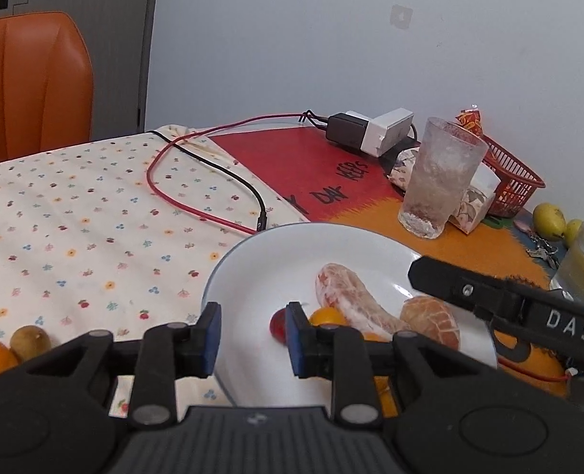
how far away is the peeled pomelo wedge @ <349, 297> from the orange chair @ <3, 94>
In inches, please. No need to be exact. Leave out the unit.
35
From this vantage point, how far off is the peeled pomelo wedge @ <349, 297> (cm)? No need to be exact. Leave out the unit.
25
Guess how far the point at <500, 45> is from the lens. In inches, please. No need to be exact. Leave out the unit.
22
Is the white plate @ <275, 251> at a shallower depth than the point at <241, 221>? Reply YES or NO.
YES
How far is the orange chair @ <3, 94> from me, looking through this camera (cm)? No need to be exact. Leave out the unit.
59
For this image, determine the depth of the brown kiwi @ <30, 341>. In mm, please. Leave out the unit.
159
